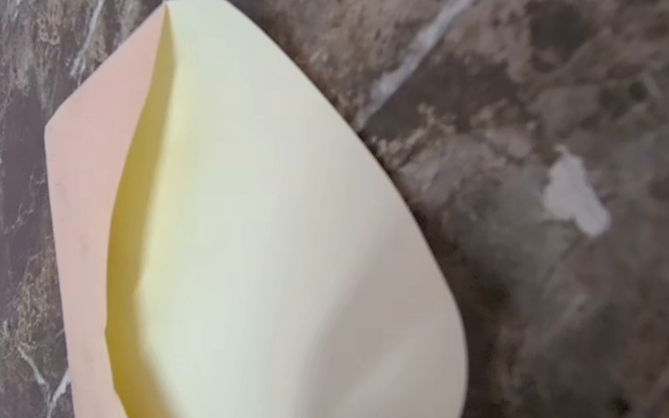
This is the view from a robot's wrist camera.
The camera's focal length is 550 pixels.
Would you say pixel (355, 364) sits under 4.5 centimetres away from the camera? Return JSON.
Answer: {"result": false}
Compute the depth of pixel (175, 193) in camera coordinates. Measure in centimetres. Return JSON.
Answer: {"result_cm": 14.0}
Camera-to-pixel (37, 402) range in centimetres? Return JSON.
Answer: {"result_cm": 23.8}
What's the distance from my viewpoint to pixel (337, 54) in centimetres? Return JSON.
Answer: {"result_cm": 10.8}
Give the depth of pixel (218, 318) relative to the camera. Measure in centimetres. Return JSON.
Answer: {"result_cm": 13.4}
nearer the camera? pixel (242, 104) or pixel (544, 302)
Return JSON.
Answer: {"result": "pixel (544, 302)"}
